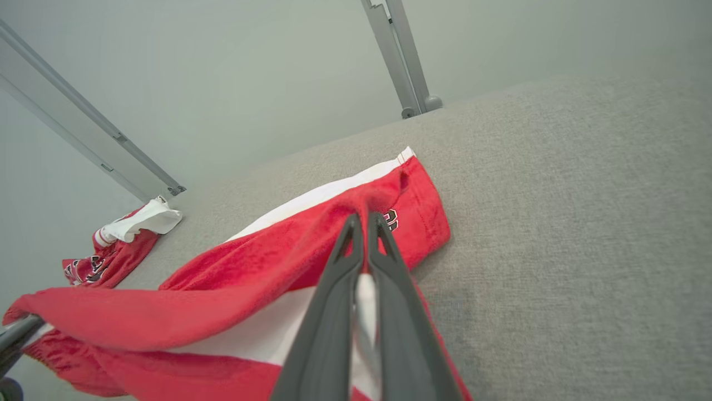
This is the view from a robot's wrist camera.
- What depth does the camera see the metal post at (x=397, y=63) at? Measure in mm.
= 566
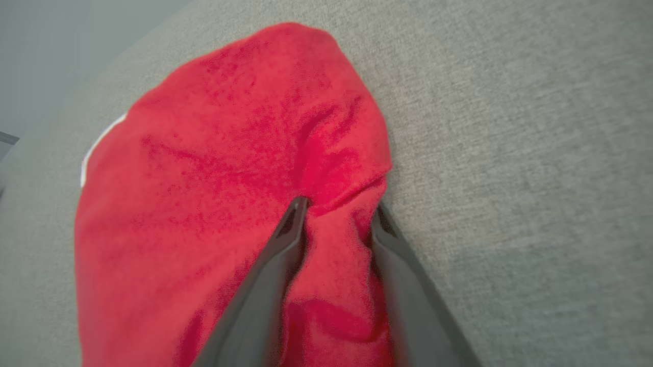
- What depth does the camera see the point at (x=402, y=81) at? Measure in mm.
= 108
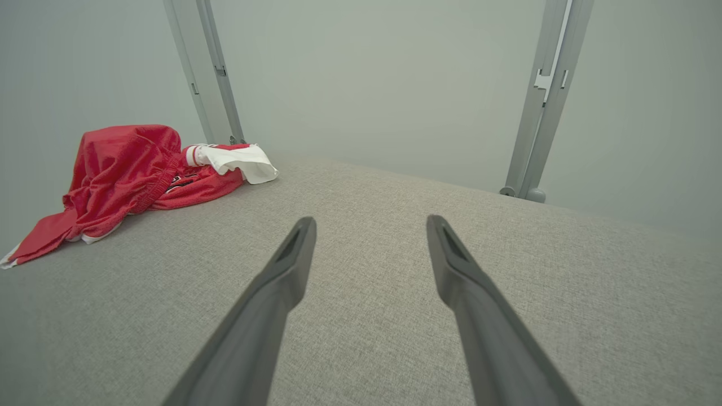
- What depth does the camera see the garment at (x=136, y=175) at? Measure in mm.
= 362
